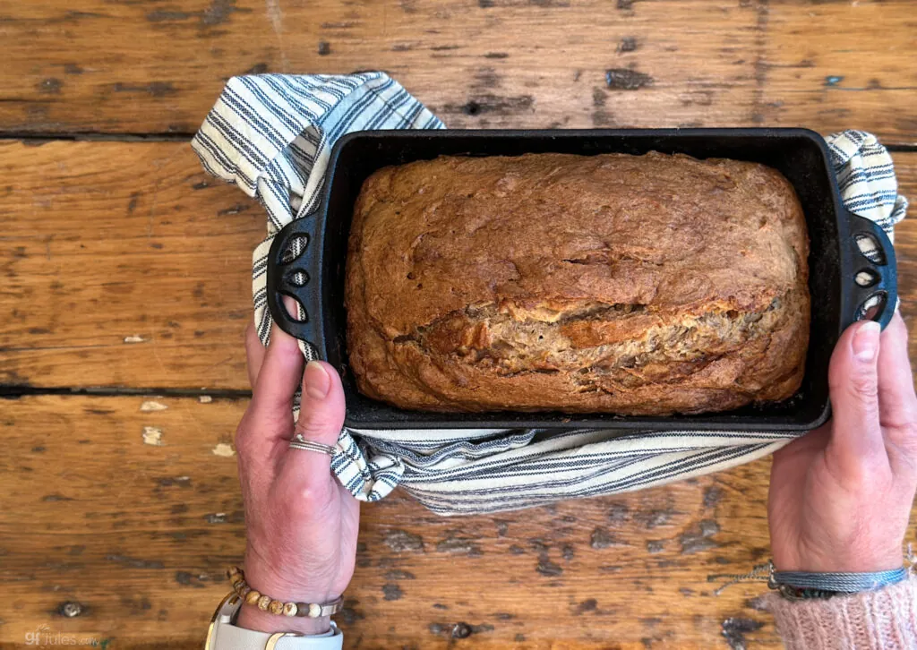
### What's the distance from my viewpoint to the loaf of bread at column 577, row 284? (in cm)
38.4

### What is the true 3D distance from the point at column 807, row 353 to the loaf of bread at column 577, row 284? (in cm)
11.8

### Say how far the cast iron loaf pan at column 694, row 142 is from the point at column 604, row 1. (in cm)
11.9

### What distance separates the beaded bracelet at column 279, row 604 from the camera? (in cm)
43.1

### What's the distance from my viewpoint to the blue bracelet at column 836, row 581? (in cm)
42.1

### camera to the point at column 678, row 559 distance pls
(in cm)
50.1

